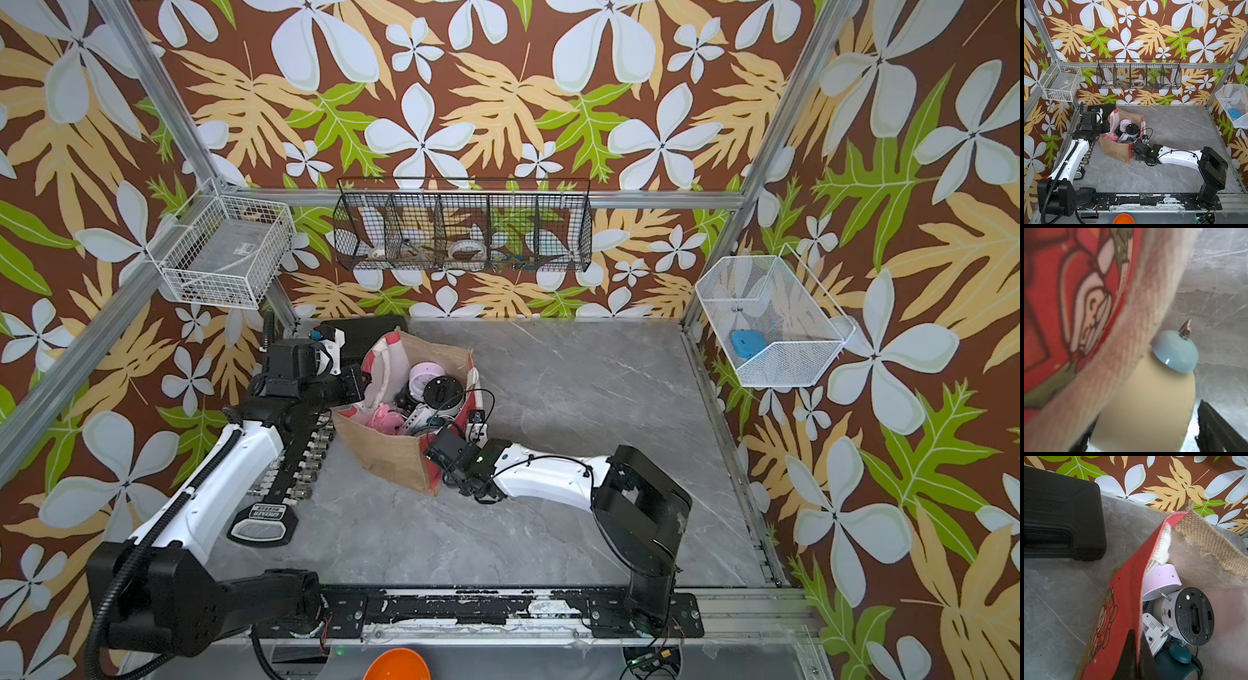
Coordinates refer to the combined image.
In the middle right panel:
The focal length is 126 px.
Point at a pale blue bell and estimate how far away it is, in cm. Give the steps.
Position in the image: (1175, 354)
Edges: (1154, 354), (1194, 345)
Size in the image = sqrt((1194 - 1154)**2 + (354 - 345)**2) = 41 px
Real size ~ 2.7 cm
Distance from the camera = focal length * real size / size in the image = 126 * 2.7 / 41 = 8.3 cm
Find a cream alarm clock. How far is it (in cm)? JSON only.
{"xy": [1148, 402], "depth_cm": 7.2}
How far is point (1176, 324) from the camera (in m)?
0.154
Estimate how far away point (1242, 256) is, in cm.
14.9
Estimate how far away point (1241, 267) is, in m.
0.149
